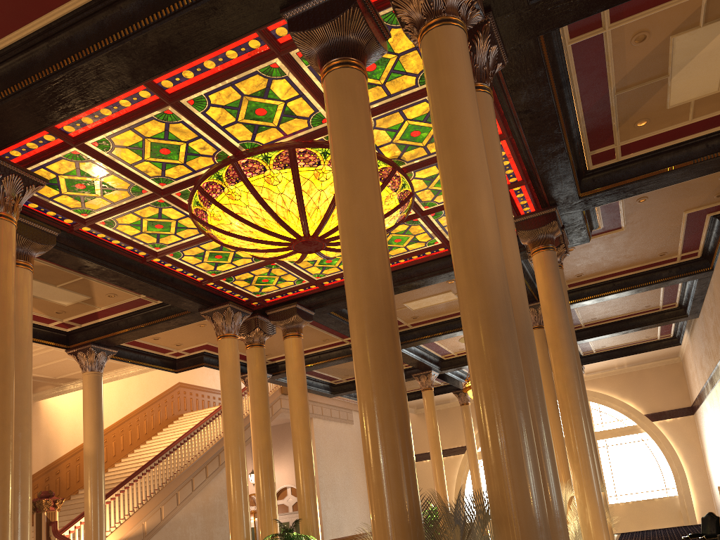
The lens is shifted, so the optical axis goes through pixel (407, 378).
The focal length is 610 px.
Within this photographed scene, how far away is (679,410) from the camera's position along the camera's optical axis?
929 inches

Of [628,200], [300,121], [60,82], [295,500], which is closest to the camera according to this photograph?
[60,82]

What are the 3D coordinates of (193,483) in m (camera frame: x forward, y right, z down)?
(15.71, -5.49, 2.69)

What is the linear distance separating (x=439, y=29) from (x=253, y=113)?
8.78 feet

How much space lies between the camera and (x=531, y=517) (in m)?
3.68

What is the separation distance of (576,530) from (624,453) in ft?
54.9

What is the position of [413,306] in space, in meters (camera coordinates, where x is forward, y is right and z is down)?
(13.10, 0.10, -1.56)

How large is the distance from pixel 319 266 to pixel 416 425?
17.7 m

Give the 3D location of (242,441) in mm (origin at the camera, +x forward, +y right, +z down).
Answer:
(10374, -2801, 1057)

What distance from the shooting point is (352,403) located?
25.3 m

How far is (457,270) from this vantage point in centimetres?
412

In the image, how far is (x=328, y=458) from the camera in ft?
74.4

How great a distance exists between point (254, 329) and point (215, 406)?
34.3ft

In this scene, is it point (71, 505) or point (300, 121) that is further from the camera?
point (71, 505)

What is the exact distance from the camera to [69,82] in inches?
205

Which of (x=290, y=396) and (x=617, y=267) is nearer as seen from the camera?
(x=290, y=396)

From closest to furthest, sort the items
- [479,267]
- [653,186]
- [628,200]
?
1. [479,267]
2. [653,186]
3. [628,200]

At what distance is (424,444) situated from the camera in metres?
27.2

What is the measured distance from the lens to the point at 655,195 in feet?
31.3

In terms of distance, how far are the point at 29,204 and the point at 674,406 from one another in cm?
2235

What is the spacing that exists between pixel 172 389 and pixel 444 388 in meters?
9.53

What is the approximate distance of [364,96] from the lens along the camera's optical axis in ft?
15.4

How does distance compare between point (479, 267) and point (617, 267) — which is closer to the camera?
point (479, 267)
